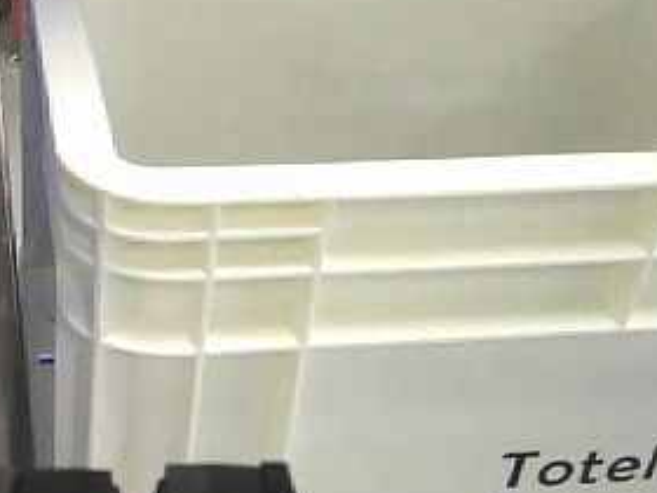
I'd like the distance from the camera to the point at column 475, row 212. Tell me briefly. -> Approximately 29.5 cm.
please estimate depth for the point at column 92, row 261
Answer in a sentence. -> It's roughly 28.1 cm from the lens.
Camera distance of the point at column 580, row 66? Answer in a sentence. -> Its depth is about 60.4 cm.
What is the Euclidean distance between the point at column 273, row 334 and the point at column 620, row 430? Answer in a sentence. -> The distance is about 12.1 cm.
